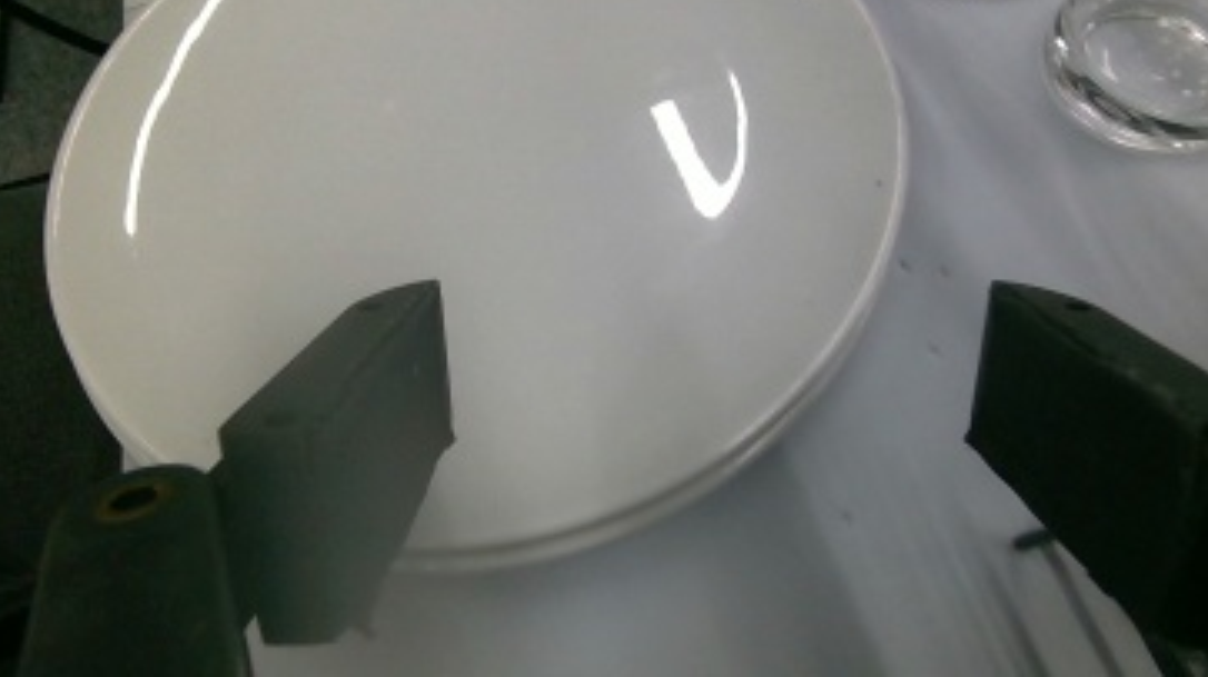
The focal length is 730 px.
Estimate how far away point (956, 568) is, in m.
0.147
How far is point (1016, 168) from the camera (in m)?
0.190
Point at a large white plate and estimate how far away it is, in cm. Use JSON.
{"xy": [512, 85], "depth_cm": 19.7}
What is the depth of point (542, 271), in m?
0.169
